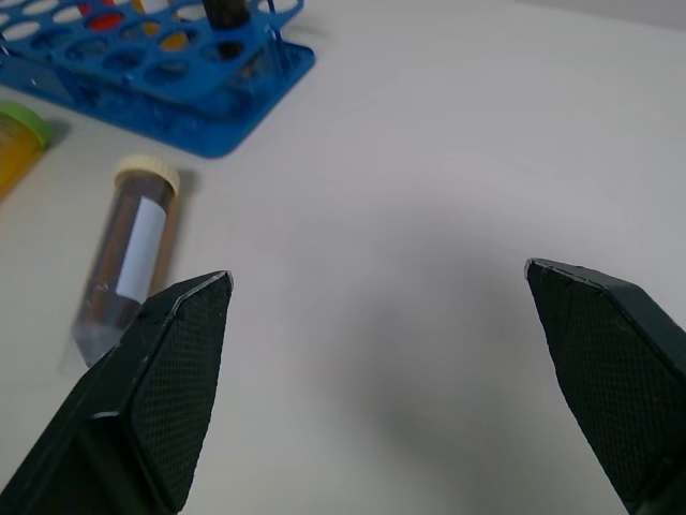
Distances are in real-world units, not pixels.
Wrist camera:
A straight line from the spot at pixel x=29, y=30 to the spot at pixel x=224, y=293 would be 37.8 centimetres long.
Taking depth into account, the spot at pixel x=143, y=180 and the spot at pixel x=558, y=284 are 21.1 centimetres apart.
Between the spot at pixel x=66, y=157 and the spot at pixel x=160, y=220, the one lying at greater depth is the spot at pixel x=66, y=157.
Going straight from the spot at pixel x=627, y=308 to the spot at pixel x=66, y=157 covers 33.1 centimetres.
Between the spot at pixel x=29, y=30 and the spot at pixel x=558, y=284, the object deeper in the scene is the spot at pixel x=29, y=30.
